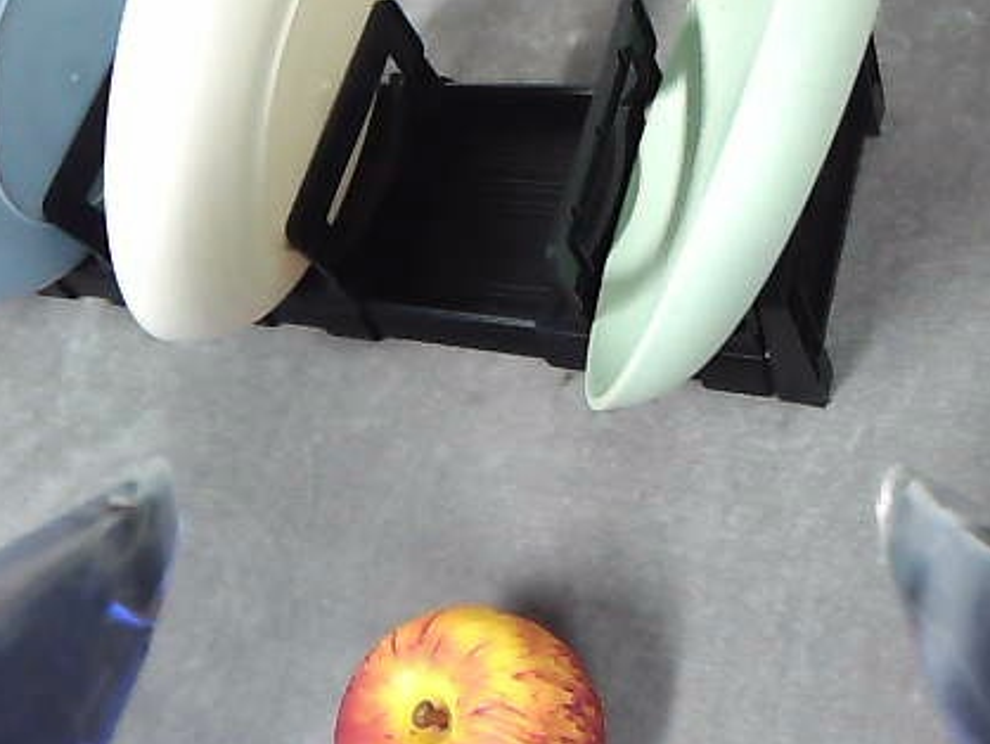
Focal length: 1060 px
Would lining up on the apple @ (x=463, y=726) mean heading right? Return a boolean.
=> False
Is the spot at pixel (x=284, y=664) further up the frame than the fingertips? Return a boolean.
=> False
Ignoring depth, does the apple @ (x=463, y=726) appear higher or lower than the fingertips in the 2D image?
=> Lower
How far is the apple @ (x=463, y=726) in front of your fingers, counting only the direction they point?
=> ~107 millimetres
